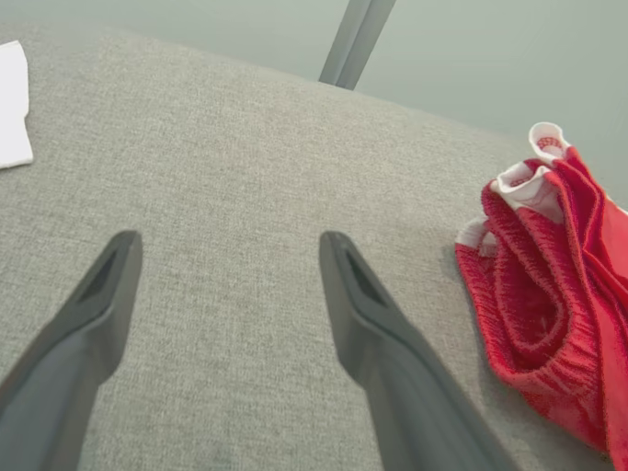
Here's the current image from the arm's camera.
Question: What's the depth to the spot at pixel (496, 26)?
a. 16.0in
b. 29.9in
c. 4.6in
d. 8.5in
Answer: b.

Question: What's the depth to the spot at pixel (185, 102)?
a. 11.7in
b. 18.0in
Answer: a.

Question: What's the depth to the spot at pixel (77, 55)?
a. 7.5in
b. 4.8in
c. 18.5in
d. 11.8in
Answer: d.

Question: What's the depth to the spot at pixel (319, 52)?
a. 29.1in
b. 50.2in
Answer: a.

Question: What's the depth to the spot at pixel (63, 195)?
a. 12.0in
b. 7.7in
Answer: b.

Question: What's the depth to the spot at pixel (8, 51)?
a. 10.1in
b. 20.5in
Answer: a.

